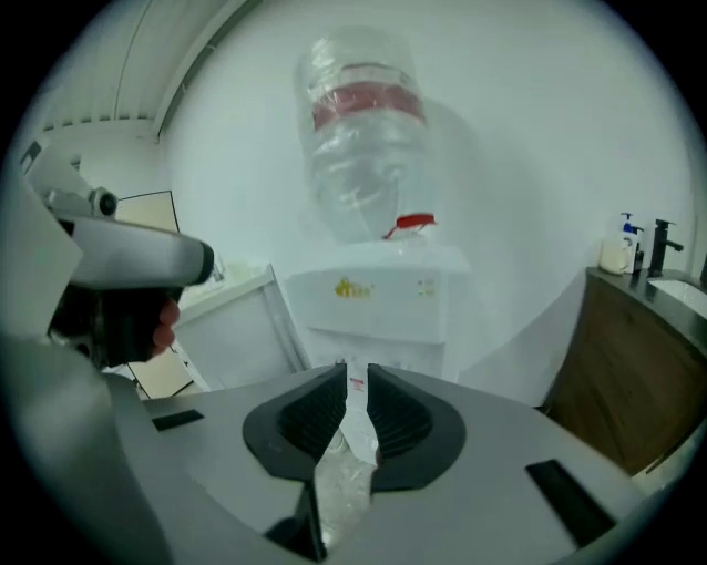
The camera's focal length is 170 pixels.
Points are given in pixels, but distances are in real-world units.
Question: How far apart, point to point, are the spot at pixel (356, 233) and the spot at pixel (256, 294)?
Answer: 55.1 cm

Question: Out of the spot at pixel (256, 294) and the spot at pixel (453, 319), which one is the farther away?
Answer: The spot at pixel (256, 294)

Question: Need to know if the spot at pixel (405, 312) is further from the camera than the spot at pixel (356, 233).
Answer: No

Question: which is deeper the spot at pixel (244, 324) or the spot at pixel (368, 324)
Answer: The spot at pixel (244, 324)

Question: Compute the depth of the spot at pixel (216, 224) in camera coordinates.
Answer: 78.3 cm

